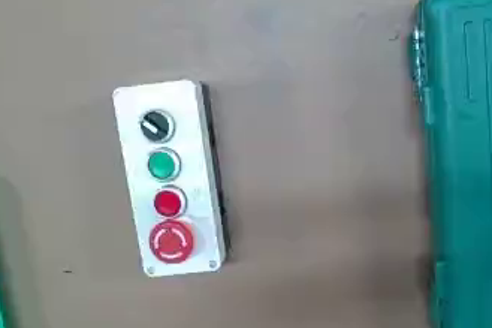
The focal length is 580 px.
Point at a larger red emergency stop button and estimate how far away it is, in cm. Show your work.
Location: (171, 238)
Opposite edges: (150, 241), (193, 241)
Size in the image = 193 - 150 = 43 px
True size ≈ 3.7 cm
Depth = focal length · true size / size in the image = 580 · 3.7 / 43 = 49.9 cm
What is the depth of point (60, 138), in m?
0.567
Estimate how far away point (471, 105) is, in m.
0.488
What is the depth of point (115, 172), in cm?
57.5
